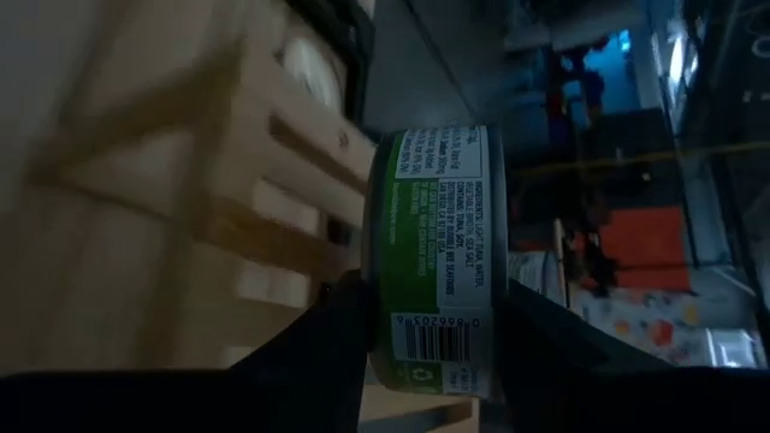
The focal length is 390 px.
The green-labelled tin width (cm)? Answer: 3.2
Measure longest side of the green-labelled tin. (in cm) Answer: 6.8
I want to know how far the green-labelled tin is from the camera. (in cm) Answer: 8.8
